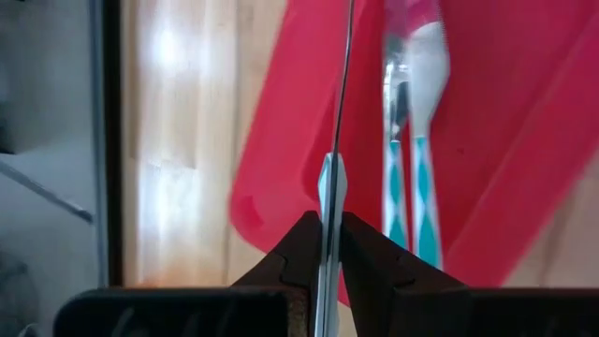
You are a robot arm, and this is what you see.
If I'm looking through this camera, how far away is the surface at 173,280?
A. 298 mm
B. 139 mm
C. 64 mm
A
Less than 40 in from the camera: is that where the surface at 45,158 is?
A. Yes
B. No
B
